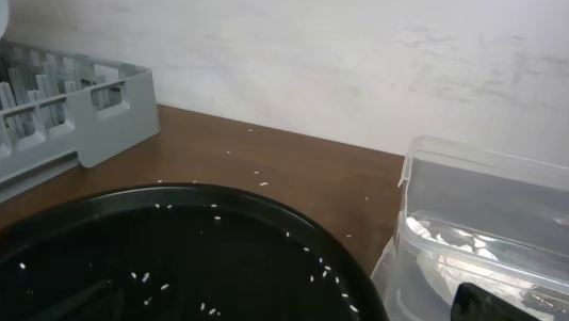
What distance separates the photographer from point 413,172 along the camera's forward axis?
1.126ft

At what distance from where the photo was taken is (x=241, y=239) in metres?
0.364

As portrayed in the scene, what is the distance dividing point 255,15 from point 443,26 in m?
0.297

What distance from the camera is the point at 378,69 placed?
0.564 meters

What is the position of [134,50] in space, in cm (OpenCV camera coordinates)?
(-29.2, -21.4, 67.9)

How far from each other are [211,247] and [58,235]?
154 millimetres

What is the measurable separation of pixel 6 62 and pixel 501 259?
0.841m

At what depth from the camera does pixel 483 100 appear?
53.8cm

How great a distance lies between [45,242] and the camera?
33.3cm

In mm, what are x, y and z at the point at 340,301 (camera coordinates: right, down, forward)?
(48, 121, 292)

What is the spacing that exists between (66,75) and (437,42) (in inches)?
24.40

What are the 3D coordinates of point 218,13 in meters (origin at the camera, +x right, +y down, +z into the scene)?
(-0.113, -0.253, 0.602)

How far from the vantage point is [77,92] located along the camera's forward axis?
1.413 ft

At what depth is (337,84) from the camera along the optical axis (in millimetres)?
593

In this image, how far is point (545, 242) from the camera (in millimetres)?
376

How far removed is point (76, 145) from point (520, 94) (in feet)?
2.070

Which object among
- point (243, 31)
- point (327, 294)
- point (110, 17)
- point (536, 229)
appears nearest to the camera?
point (327, 294)

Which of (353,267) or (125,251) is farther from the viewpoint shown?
(125,251)

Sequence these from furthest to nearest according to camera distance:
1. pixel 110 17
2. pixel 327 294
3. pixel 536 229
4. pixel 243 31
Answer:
pixel 110 17
pixel 243 31
pixel 536 229
pixel 327 294

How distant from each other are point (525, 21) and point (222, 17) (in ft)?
1.518

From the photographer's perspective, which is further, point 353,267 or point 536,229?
point 536,229

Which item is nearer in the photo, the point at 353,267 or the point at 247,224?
the point at 353,267

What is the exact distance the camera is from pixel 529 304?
22.0cm
